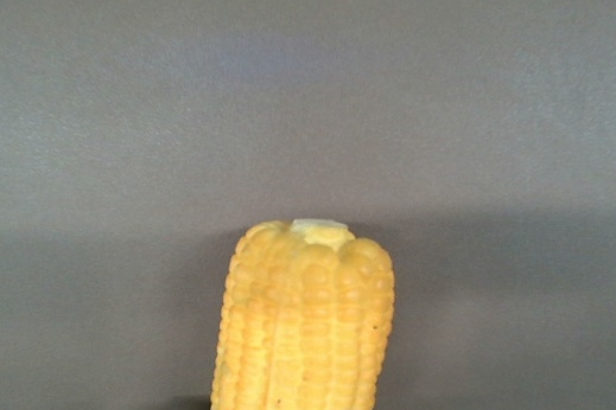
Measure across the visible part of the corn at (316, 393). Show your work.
Actual size ~ 4.7 cm
Opposite edges: (214, 381), (374, 401)
Apparent size = sqrt((374 - 214)**2 + (401 - 381)**2) = 161 px
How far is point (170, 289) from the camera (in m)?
0.164
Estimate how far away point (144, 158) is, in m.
0.156
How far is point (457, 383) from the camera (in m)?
0.171
